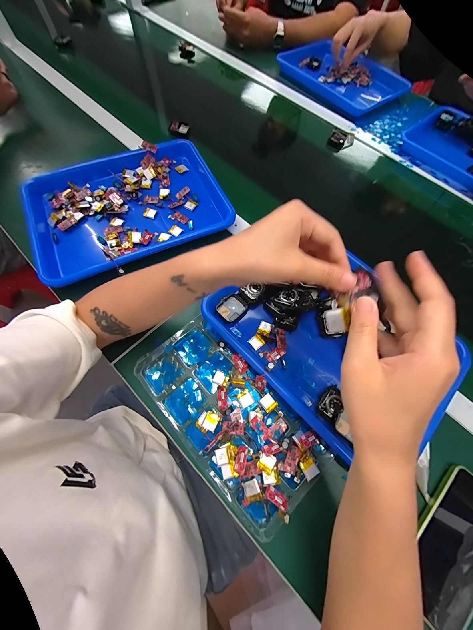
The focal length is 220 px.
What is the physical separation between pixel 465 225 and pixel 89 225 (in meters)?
0.804

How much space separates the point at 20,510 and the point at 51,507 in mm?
20

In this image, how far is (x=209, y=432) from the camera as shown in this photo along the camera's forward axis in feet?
0.960

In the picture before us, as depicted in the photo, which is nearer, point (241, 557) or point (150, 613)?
point (150, 613)

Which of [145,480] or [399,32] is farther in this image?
[399,32]

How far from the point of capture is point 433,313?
0.146m

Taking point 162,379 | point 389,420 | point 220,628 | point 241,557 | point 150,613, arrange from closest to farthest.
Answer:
point 389,420 → point 150,613 → point 162,379 → point 241,557 → point 220,628

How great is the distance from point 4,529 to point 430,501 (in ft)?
1.350

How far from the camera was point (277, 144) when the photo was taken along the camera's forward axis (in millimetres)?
1244

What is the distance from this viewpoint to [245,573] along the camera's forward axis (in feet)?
1.877

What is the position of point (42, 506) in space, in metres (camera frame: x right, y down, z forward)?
(-0.141, 0.139, 0.163)

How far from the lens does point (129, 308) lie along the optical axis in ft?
0.805

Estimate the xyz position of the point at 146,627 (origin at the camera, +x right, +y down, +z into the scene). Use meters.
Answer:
(-0.066, 0.228, 0.164)

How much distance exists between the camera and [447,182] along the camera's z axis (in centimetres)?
50.3

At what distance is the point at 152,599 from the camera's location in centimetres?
17.8

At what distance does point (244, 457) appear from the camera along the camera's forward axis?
275mm

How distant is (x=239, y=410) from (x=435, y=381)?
21.6 centimetres

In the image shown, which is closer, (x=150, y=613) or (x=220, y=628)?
(x=150, y=613)

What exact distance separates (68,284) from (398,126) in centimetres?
83.2

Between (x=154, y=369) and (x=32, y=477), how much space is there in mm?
166

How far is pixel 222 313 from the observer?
33.5 centimetres

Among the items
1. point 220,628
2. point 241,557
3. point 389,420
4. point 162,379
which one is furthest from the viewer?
point 220,628

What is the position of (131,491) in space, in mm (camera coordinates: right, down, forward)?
(-107, 180, 229)
